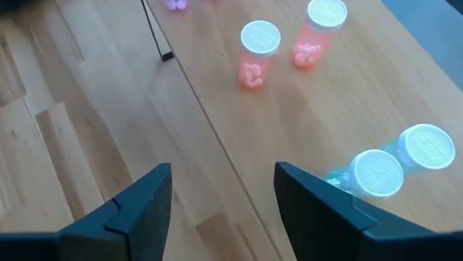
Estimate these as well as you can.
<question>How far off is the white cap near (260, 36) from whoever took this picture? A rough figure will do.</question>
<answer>0.19 metres</answer>
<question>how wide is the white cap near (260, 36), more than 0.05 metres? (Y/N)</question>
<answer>N</answer>
